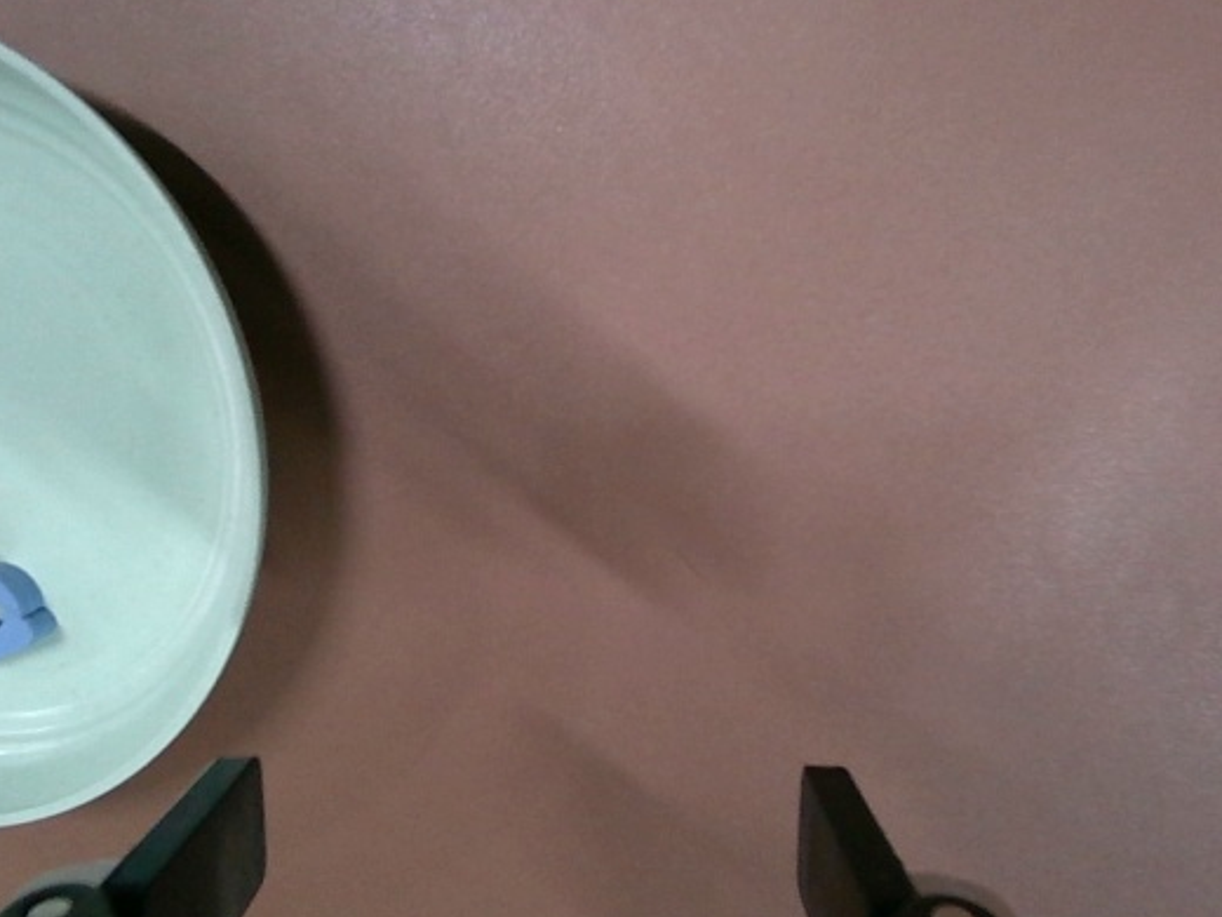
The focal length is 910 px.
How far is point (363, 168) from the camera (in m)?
0.211
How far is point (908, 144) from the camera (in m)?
0.193
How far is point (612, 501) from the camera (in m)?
0.219
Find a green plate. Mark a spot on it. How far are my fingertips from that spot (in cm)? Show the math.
Where the fingertips would meet: at (533, 810), depth ≈ 16.4 cm
Green plate: at (116, 316), depth ≈ 22.3 cm
Forward = object depth − fingertip depth = 22.3 − 16.4 = 5.9 cm
Right of the fingertips ≈ -10.7 cm
Down from the fingertips ≈ -9.9 cm
Total distance = √(forward² + right² + down²) = √(5.9² + (-10.7)² + (-9.9)²) = 15.7 cm
